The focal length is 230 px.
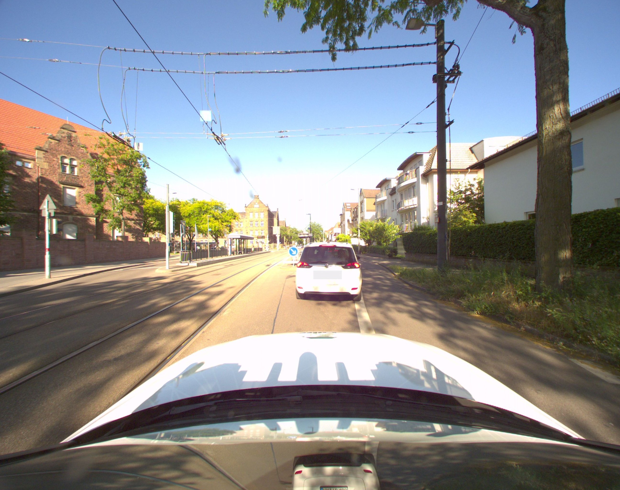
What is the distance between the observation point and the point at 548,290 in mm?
4555

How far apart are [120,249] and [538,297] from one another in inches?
1256

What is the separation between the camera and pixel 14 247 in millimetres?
14699

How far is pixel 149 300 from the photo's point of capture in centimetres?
673

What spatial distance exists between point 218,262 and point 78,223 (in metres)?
25.0

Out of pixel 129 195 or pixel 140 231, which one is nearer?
pixel 129 195

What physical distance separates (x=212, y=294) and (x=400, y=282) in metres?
7.20

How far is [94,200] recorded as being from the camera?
30043 millimetres

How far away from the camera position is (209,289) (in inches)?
331

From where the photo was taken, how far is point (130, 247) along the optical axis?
26.1m

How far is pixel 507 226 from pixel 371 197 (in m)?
41.5

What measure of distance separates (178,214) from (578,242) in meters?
60.4

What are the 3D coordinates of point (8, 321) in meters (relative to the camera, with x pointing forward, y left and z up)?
(5.13, 6.78, -1.70)

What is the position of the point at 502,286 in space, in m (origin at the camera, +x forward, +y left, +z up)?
(5.34, -4.34, -0.98)

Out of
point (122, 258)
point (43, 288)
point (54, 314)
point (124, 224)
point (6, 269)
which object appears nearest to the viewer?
point (54, 314)

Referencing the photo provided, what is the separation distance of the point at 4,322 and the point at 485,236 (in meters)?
15.6

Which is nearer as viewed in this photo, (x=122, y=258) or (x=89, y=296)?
(x=89, y=296)

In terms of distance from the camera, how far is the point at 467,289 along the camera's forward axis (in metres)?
5.75

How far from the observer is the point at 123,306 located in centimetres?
614

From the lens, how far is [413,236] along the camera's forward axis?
56.7 ft

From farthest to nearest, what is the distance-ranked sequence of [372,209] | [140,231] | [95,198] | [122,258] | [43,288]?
[372,209]
[140,231]
[95,198]
[122,258]
[43,288]

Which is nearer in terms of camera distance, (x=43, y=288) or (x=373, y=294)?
(x=373, y=294)

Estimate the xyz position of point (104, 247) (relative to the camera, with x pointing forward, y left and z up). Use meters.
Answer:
(22.27, 20.17, -0.38)
